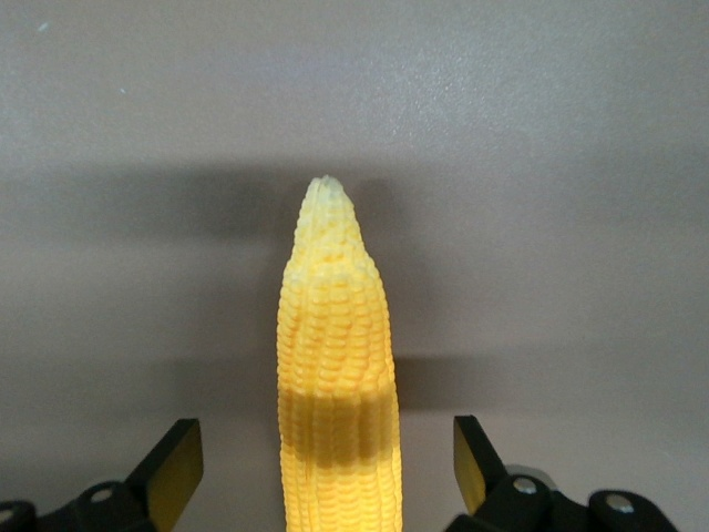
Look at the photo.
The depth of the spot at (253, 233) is 17.7 centimetres.
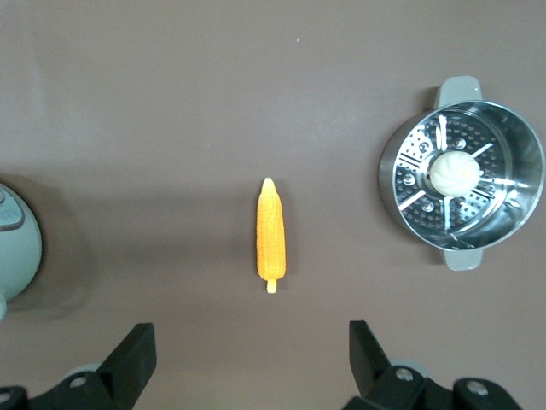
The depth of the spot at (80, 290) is 63.4 centimetres.
